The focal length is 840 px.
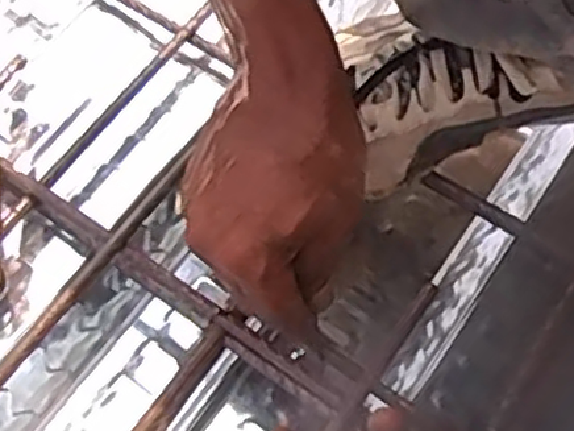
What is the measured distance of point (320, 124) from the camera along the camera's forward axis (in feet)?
1.191

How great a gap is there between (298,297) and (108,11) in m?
0.291

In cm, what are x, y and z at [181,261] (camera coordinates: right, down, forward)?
(-7.0, 3.0, 55.2)

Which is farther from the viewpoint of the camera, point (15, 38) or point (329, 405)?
point (15, 38)

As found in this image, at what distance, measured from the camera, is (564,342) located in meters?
0.457

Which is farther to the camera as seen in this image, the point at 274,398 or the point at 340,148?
the point at 274,398

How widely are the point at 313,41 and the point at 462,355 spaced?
20.9cm

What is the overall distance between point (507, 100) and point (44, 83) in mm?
320

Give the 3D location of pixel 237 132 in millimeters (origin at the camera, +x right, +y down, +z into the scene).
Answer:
(-22, -37, 377)

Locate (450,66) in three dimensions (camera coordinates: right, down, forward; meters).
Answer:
(0.086, -0.079, 0.450)

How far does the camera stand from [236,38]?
1.204 feet

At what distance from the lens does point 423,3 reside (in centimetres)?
40.6

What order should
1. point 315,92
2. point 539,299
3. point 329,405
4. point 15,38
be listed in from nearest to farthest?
1. point 315,92
2. point 329,405
3. point 539,299
4. point 15,38

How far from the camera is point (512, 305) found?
1.624ft

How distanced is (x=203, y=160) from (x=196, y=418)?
0.181 metres

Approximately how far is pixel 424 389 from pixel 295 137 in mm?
184

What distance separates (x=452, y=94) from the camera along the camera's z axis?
17.94 inches

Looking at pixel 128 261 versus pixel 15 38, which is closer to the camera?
pixel 128 261

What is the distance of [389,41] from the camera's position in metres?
0.472

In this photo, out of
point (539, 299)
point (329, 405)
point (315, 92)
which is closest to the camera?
point (315, 92)

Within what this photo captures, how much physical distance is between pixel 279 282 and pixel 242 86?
91mm

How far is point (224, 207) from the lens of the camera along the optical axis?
1.227 feet

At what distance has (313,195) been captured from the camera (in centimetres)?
36.8
